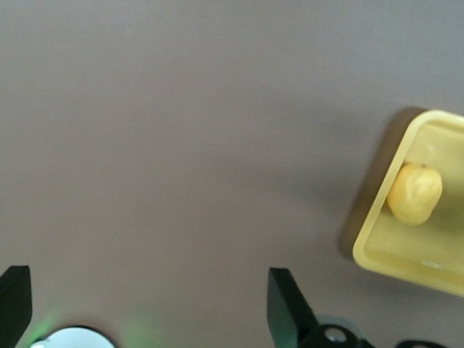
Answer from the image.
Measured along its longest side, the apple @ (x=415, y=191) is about 8.3cm.
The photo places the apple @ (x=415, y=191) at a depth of 53.4cm.
